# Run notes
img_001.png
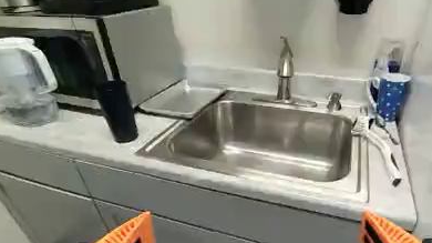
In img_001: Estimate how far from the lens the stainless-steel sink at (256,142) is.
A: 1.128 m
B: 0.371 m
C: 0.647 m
A

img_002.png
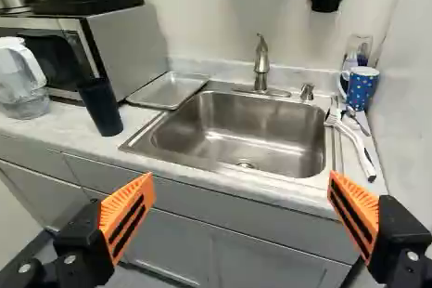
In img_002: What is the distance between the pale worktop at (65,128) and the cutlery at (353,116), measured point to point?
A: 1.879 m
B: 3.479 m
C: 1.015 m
C

